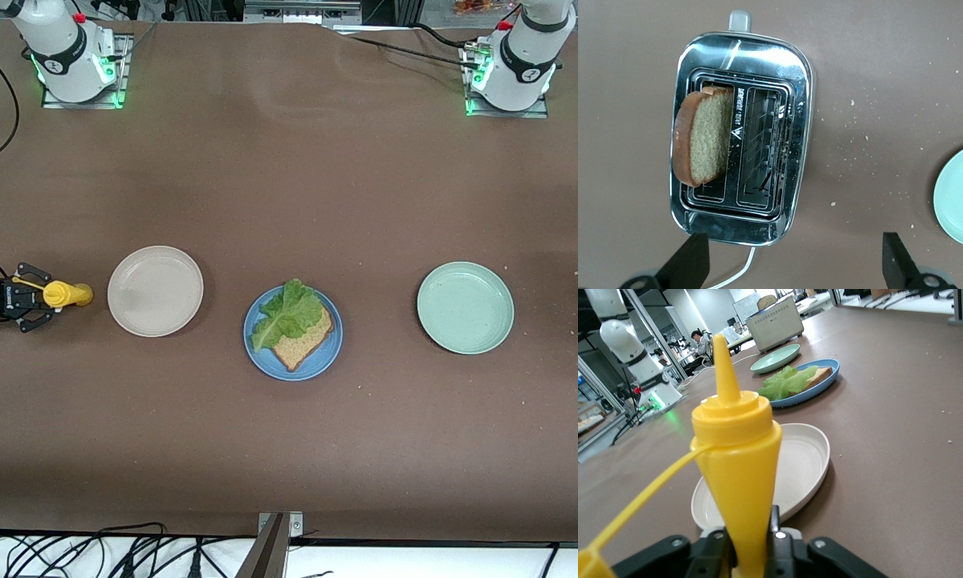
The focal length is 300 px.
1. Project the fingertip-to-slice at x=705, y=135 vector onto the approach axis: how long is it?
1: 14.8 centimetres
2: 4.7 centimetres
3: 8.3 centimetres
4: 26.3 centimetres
1
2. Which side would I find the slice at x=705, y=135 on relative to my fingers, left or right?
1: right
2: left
2
